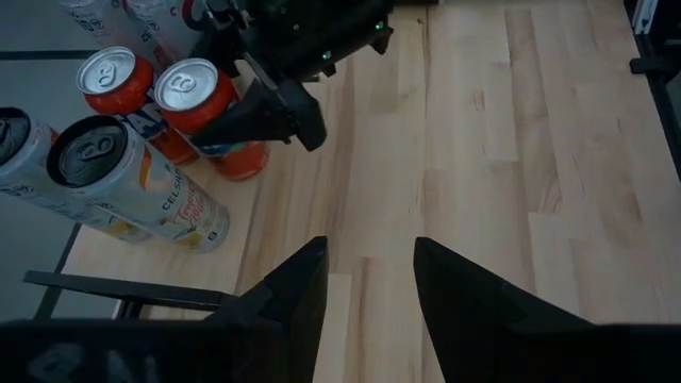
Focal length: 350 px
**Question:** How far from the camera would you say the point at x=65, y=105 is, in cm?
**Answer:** around 204.1 centimetres

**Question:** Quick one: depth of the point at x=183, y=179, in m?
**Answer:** around 0.278 metres

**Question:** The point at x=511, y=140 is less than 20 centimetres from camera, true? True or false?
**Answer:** false

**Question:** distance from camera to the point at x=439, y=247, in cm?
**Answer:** around 9.6 centimetres

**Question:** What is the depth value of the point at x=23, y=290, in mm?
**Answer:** around 1460 millimetres

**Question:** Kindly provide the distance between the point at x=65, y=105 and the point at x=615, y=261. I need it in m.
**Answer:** around 2.646 metres

